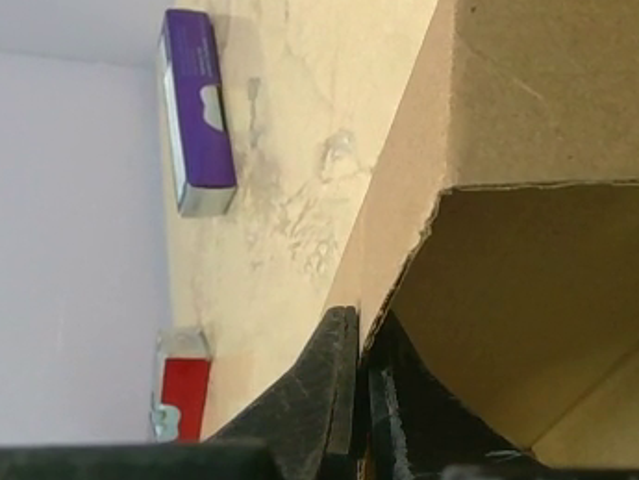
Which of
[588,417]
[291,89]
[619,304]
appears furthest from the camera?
[291,89]

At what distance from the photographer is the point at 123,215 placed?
34.85 inches

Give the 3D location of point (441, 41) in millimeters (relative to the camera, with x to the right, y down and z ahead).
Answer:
(17, -28, 101)

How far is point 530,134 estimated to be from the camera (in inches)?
3.21

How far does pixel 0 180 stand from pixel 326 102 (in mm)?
557

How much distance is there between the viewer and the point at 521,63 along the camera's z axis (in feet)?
0.289

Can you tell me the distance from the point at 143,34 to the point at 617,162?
0.886m

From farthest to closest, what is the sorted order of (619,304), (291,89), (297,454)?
(291,89)
(619,304)
(297,454)

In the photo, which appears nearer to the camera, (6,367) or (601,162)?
(601,162)

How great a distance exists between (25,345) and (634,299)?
73.9 centimetres

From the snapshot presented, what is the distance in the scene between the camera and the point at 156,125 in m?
0.942

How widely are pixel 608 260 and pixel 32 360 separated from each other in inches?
29.39

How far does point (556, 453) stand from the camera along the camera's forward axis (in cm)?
23.3

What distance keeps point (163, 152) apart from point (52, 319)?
23.8cm

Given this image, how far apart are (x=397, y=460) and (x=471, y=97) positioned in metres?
0.043

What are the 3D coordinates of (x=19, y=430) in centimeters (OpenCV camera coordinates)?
(-30.7, 19.6, 76.8)

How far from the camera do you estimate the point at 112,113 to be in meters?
0.925

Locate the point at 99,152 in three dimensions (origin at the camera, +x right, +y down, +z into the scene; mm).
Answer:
(-266, -105, 902)

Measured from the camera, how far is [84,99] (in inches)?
36.19

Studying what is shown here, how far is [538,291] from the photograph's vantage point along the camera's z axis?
160 mm

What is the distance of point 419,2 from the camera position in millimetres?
327

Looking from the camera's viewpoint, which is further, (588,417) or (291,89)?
(291,89)

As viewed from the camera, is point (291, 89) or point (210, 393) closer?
point (291, 89)
